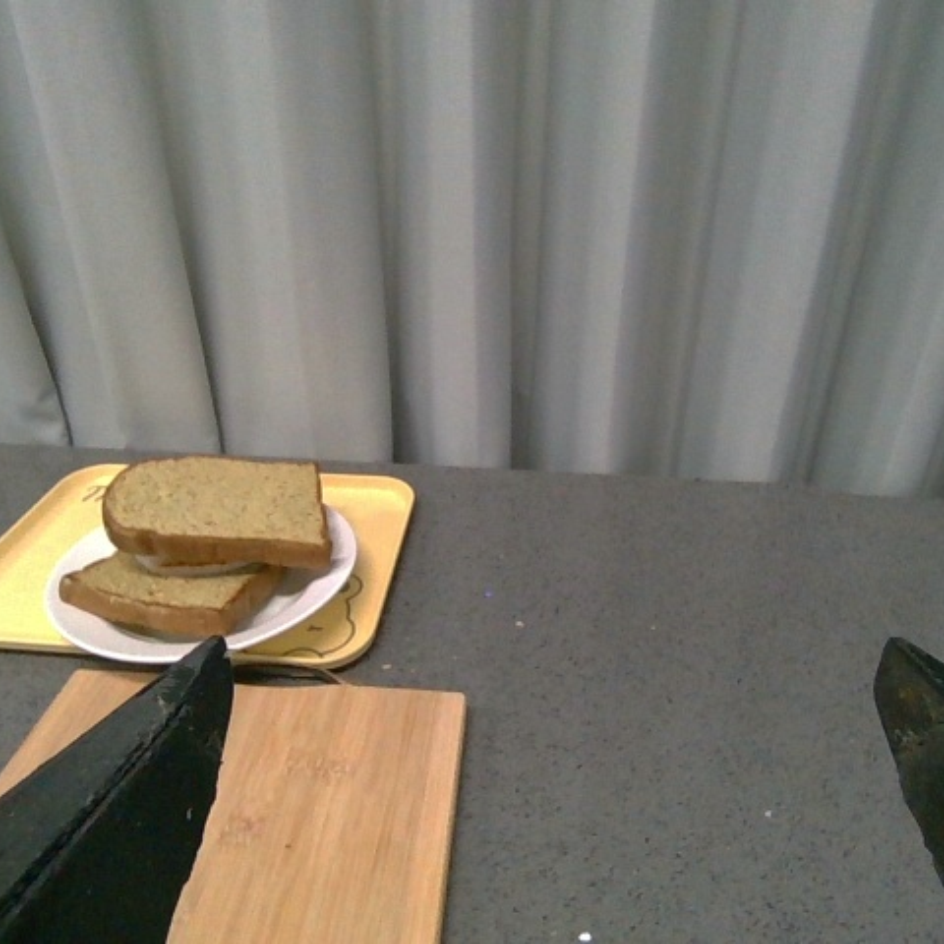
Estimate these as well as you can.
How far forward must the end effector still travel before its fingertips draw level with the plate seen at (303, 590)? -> The plate seen at (303, 590) is 337 millimetres ahead.
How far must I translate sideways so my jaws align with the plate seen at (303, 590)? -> My estimate is 121 millimetres to the left.
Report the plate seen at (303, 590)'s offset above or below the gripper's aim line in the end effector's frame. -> Shift 253 millimetres down.
